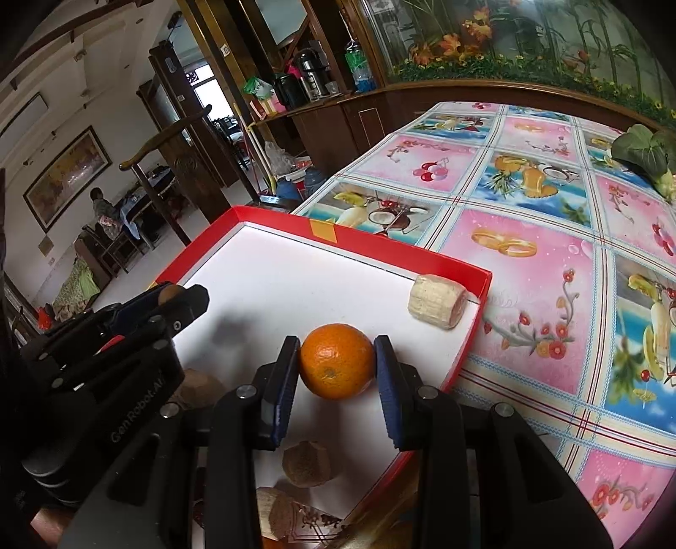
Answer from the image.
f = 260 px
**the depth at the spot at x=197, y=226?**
It's 273.6 centimetres away.

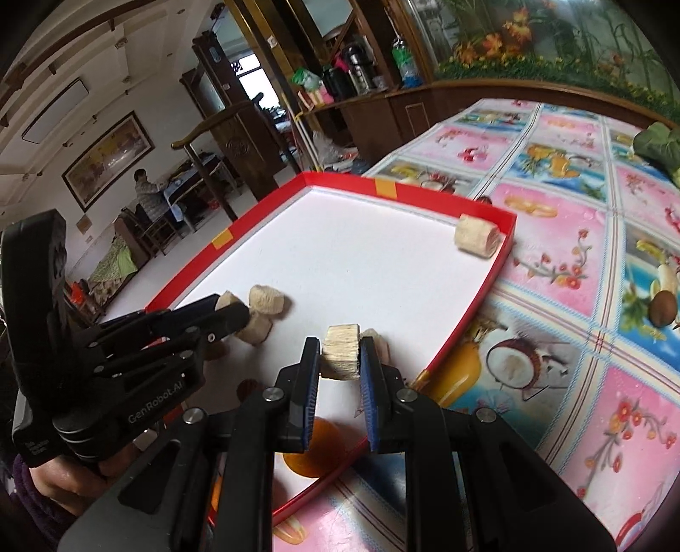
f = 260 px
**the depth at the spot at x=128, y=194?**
It's 328.0 centimetres away.

